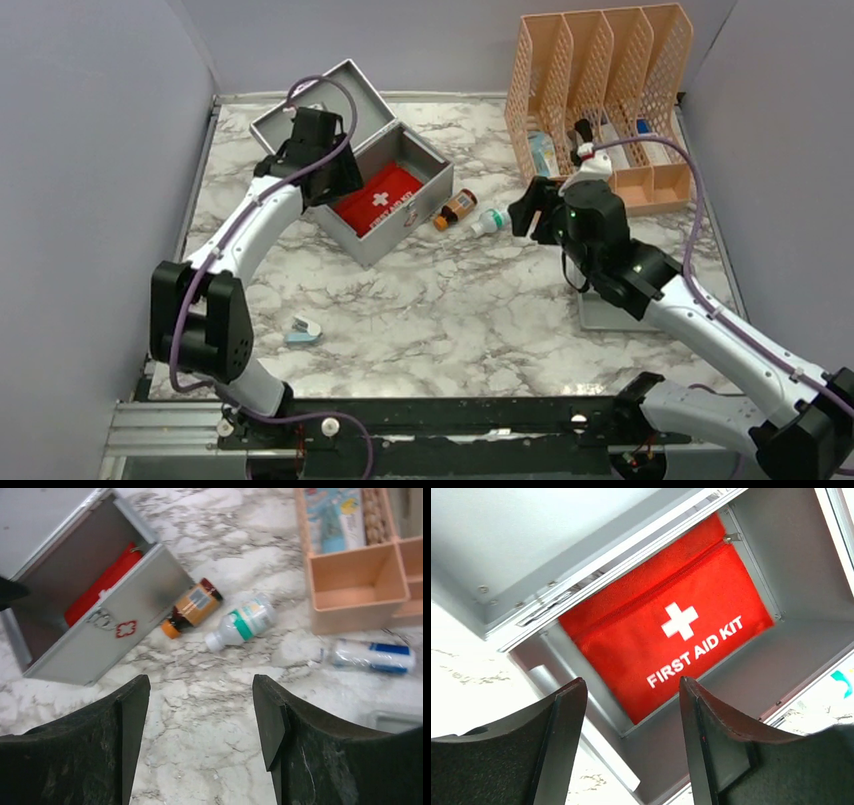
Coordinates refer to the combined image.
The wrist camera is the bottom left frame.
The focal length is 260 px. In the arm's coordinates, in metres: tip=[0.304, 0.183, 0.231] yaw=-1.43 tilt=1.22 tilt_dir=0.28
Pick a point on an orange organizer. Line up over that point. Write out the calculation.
Orange organizer: at (349, 586)
Spot straight below the gripper: (262, 708)
Gap right in the picture ~ 0.127 m
Gap up in the picture ~ 0.149 m
Picture right, in the arm's axes = (cos(yaw), sin(yaw)) = (cos(-1.43), sin(-1.43)) = (0.140, -0.990)
Picture up, in the arm's axes = (-sin(yaw), cos(yaw)) = (0.990, 0.140)
Move = gap right * picture right + gap up * picture up = 0.127 * (0.140, -0.990) + 0.149 * (0.990, 0.140) = (0.165, -0.105) m
New position = tip + move = (0.304, 0.183) + (0.165, -0.105) = (0.469, 0.078) m
Distance to move = sqrt(0.165**2 + (-0.105)**2) = 0.196 m
Lined up before moving (within 0.02 m)? 0.196 >= 0.02, so no
